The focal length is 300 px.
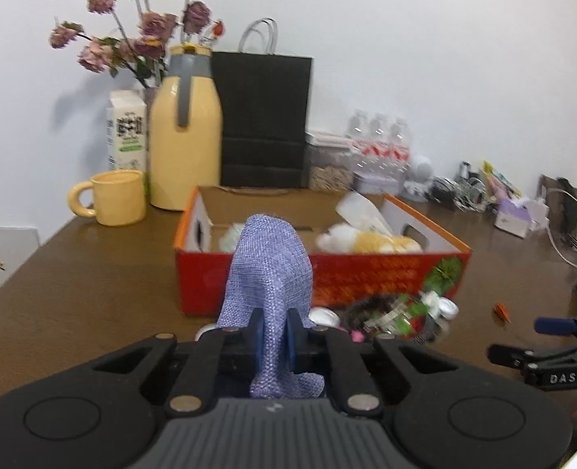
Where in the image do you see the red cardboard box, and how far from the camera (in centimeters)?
[379, 278], 30.1 centimeters

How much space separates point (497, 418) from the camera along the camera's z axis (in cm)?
4.4

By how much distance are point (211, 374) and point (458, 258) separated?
331mm

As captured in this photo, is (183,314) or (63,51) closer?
(183,314)

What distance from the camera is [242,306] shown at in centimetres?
14.0

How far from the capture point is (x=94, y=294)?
0.286 meters

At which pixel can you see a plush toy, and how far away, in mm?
[371, 241], 353 mm

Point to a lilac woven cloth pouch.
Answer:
[269,269]

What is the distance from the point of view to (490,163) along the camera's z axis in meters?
0.901

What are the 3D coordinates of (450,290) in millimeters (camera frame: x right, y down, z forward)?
(204, 69, 338)

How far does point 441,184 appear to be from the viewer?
0.829 m

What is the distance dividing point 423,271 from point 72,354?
1.190 ft

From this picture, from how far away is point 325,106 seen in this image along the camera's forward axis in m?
0.764

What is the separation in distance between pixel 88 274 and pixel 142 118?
1.274ft

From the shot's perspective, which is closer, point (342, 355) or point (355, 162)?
point (342, 355)

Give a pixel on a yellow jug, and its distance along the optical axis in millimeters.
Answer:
(186, 131), 491 millimeters

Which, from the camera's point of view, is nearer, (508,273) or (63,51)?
(508,273)

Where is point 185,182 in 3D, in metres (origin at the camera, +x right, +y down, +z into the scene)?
(-0.188, -0.095, 0.528)

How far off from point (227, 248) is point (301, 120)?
424 mm

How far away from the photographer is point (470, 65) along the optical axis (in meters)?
0.752

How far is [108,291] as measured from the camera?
29.7cm
